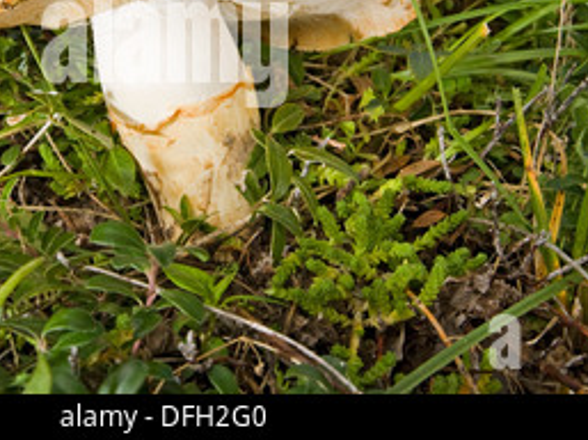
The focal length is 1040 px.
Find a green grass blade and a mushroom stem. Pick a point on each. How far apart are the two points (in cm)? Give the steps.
Green grass blade: pixel (477, 338), depth: about 20.4 cm
Mushroom stem: pixel (179, 104), depth: about 25.9 cm
Offset in the image plane: about 7.3 cm
Depth offset = 25.9 - 20.4 = 5.5 cm
Straight-line distance = sqrt(offset in the image plane^2 + depth offset^2) = sqrt(7.3^2 + 5.5^2) = 9.1 cm
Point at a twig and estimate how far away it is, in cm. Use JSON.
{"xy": [257, 328], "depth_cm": 20.9}
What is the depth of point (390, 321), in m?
0.222
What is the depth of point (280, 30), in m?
0.292
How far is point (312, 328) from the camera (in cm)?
22.6
